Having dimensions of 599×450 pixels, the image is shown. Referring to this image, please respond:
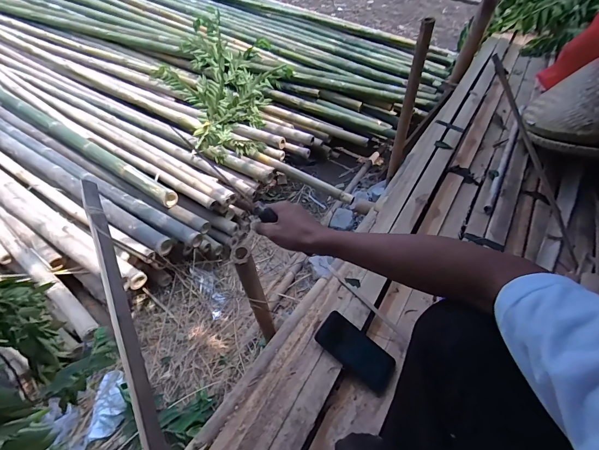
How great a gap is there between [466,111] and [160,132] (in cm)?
175.2

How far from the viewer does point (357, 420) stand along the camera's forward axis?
2.032 ft

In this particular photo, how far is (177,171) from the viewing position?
177.8cm

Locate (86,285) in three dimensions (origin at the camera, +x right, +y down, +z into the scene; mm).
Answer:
(-981, 280, 1470)

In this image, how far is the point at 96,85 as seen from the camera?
229.6 centimetres

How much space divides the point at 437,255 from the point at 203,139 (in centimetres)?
179.7

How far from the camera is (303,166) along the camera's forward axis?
2236 millimetres

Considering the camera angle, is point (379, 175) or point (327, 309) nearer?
point (327, 309)

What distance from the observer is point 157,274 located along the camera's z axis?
1.57m

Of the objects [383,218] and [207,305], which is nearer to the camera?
[383,218]

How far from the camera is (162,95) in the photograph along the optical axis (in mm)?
2304

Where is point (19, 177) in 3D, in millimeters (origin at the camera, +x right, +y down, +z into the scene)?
(-1463, -250, 1670)

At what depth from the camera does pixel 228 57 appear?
233.7 cm

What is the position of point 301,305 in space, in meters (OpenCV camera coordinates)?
(0.005, 0.229, 0.908)

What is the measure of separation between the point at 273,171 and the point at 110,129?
1078mm

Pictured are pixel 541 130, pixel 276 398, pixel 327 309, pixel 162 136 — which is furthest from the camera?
pixel 162 136

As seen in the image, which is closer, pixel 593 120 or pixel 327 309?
pixel 327 309

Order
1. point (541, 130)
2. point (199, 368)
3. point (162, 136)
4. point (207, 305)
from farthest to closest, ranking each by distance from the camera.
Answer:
point (162, 136)
point (207, 305)
point (199, 368)
point (541, 130)

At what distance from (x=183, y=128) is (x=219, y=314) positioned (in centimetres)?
120.5

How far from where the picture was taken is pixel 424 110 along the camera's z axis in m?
2.10

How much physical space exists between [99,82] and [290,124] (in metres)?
1.45

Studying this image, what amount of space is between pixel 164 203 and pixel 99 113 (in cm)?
109.0

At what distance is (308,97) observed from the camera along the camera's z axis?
2255mm
